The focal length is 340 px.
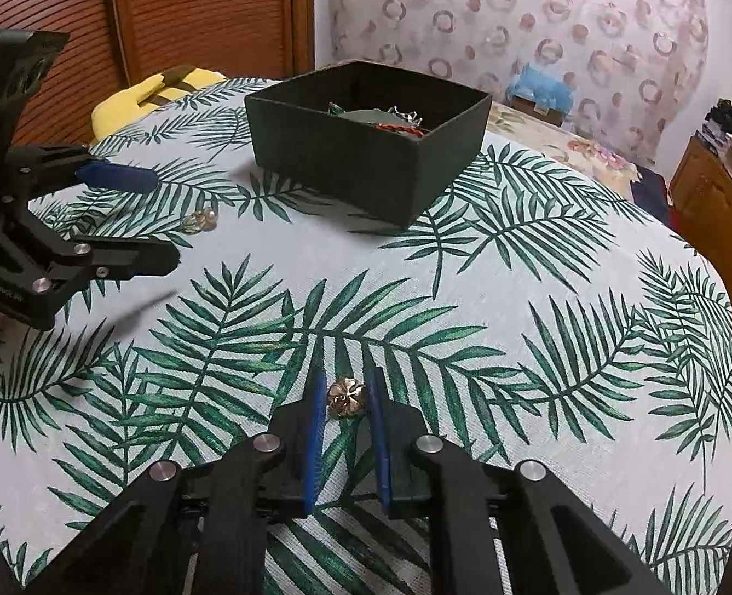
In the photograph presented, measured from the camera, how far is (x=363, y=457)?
11.4 cm

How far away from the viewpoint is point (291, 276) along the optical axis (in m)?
0.164

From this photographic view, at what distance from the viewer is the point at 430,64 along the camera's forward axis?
1.702 metres

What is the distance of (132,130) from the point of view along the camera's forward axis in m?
0.298

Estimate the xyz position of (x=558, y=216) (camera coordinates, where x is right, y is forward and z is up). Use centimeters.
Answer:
(13.9, 21.0, 5.8)

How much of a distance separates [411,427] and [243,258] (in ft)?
0.412

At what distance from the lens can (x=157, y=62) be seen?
2.116ft

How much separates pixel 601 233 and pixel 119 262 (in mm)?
299

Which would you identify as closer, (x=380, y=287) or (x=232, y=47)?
(x=380, y=287)

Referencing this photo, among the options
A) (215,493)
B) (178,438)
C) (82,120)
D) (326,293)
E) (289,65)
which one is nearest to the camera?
(215,493)

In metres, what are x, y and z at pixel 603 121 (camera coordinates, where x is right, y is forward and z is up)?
(1.398, 1.398, 1.006)

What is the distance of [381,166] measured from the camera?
165mm

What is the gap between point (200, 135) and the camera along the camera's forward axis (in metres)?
0.268

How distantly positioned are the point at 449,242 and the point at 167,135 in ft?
0.982

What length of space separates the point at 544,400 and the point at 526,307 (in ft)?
0.165

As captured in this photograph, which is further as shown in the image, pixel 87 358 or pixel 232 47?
pixel 232 47

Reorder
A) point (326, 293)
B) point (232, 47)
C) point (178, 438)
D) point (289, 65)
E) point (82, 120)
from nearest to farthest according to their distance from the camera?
point (178, 438), point (326, 293), point (82, 120), point (232, 47), point (289, 65)

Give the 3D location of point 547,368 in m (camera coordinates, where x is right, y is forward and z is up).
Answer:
(0.084, 0.138, -0.033)

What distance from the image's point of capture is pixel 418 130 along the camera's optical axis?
0.201 metres

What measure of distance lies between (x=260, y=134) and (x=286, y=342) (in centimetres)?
14.7

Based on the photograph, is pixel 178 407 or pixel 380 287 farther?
pixel 380 287

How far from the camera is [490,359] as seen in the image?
0.141 metres

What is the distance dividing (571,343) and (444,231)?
9.5 cm
